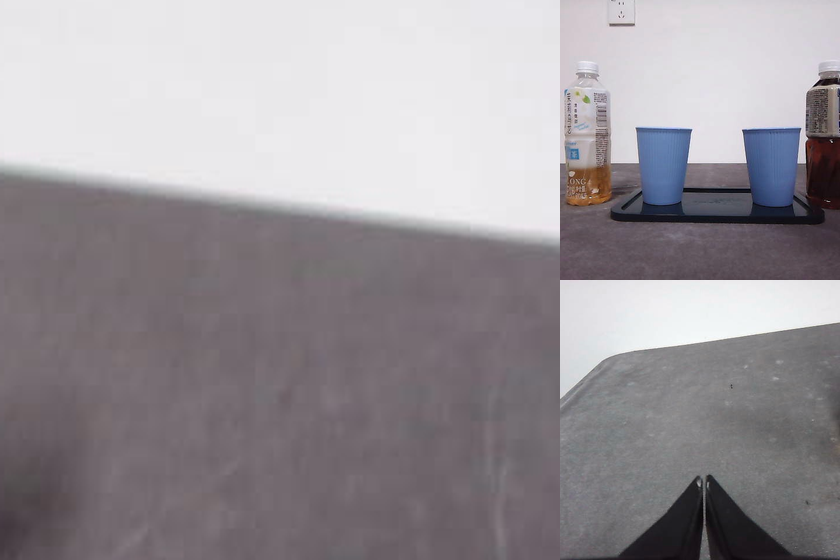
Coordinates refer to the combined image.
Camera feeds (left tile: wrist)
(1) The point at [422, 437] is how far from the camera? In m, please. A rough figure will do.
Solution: About 0.46 m
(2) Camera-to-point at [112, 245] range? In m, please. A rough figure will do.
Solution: About 0.60 m
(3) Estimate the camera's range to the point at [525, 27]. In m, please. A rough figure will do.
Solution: About 0.68 m
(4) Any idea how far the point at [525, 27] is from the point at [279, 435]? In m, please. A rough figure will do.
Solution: About 0.36 m
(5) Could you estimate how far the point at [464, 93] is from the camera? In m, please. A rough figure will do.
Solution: About 0.69 m
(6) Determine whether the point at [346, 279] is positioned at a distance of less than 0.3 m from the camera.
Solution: No
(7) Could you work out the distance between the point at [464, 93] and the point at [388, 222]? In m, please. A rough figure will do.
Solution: About 0.10 m
